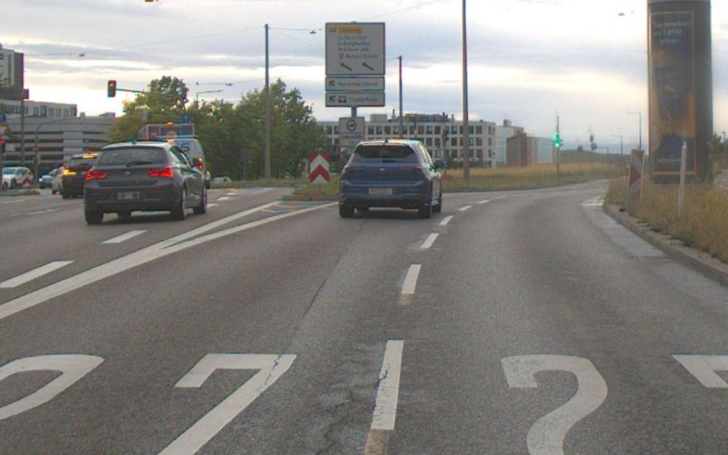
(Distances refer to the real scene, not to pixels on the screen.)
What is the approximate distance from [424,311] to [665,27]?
61.5 feet

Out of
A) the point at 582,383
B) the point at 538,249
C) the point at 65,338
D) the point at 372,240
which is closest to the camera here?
the point at 582,383

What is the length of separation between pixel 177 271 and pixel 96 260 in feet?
7.90

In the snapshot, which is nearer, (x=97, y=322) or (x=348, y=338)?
(x=348, y=338)

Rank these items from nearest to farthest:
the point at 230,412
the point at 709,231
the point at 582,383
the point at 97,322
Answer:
1. the point at 230,412
2. the point at 582,383
3. the point at 97,322
4. the point at 709,231

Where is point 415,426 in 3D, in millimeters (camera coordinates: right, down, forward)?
(283, 1019, 7386)

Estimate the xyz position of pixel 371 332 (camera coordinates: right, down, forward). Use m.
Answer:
(0.07, 0.78, 10.82)

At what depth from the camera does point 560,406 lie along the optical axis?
25.5ft

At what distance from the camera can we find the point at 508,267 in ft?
53.4

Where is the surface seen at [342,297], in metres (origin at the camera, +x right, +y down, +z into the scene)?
(-0.20, 0.64, 13.38)

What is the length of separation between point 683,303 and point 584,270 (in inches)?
138

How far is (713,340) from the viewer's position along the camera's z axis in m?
10.2

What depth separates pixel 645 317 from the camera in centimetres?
1147

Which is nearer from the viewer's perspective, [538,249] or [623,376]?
[623,376]

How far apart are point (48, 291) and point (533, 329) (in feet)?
18.4

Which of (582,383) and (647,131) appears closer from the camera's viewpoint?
(582,383)

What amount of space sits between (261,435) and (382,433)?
624mm

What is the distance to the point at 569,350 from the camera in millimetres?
9758

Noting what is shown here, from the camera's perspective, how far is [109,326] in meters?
11.3

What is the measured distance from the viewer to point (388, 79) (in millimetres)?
47515

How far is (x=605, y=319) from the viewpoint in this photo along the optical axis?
11.5 m

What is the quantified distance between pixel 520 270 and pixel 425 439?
9.05m

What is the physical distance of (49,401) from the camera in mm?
8159
